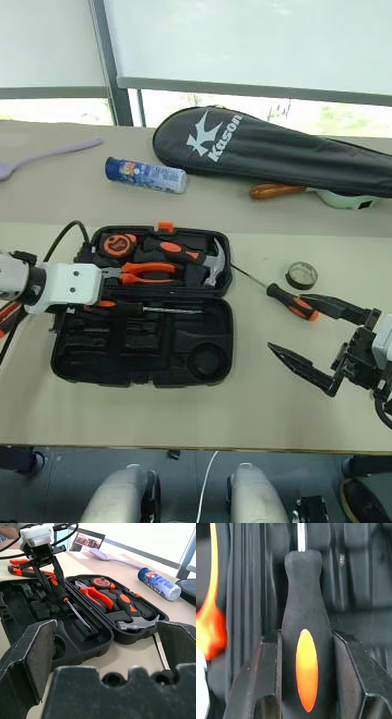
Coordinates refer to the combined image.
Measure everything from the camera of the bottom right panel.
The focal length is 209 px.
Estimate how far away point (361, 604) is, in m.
0.102
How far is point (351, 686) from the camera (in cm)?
6.4
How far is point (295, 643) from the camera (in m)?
0.079
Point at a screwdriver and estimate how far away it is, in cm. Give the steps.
Position in the image: (307, 656)
Edges: (282, 622), (329, 621)
Size in pixels = sqrt((329 - 282)^2 + (622 - 621)^2) = 47 px
Physical size ≈ 1.9 cm
Distance = focal length * physical size / size in pixels = 209 * 1.9 / 47 = 8.4 cm
